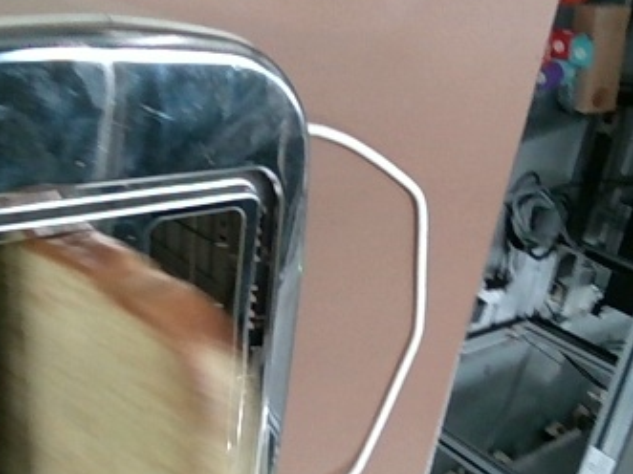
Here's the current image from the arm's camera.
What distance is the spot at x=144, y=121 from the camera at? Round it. 22 centimeters.
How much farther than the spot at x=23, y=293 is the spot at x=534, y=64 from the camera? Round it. 47 centimeters.
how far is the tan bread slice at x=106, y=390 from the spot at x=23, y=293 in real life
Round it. 4 centimeters.
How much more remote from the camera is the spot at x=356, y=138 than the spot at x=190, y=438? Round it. 38 centimeters.
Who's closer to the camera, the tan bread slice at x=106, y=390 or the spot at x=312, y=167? The tan bread slice at x=106, y=390.
